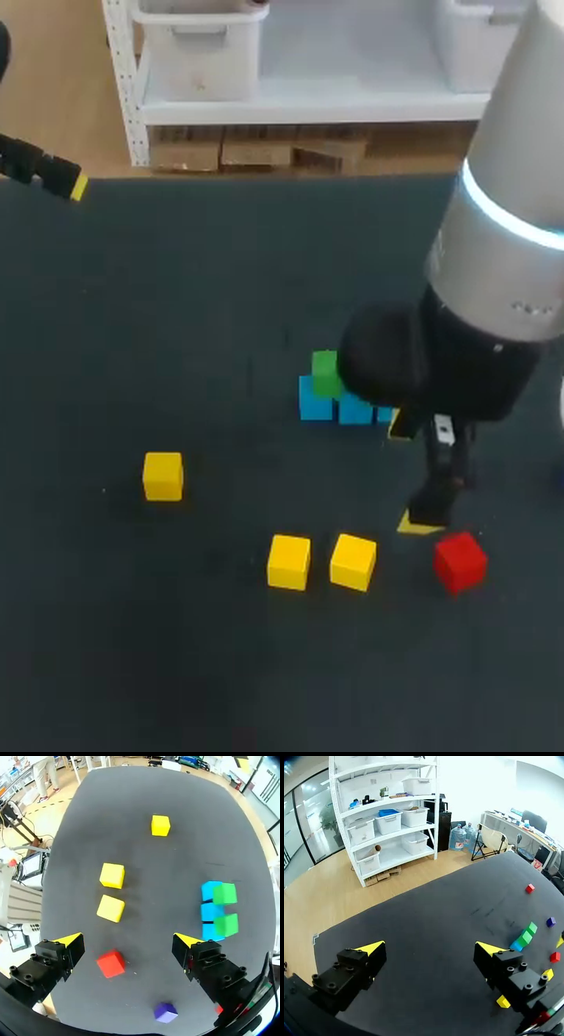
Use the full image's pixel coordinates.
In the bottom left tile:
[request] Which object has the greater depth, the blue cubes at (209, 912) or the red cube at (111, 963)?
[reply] blue cubes
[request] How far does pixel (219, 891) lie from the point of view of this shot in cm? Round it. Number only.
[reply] 16
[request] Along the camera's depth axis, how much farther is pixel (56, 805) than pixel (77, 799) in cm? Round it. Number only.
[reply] 94
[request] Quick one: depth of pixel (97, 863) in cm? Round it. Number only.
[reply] 21
